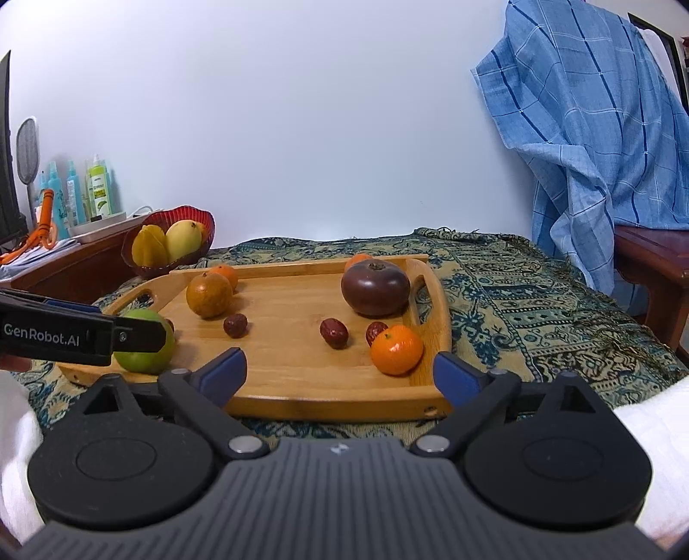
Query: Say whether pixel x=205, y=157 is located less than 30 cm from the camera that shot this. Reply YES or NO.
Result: NO
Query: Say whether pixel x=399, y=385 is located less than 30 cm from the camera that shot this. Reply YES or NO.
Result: YES
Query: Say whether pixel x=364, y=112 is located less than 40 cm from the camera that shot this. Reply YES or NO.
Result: NO
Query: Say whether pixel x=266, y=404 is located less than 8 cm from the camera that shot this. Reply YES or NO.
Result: NO
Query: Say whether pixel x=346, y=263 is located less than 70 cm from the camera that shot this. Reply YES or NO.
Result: YES
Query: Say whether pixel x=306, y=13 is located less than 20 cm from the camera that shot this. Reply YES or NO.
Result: NO
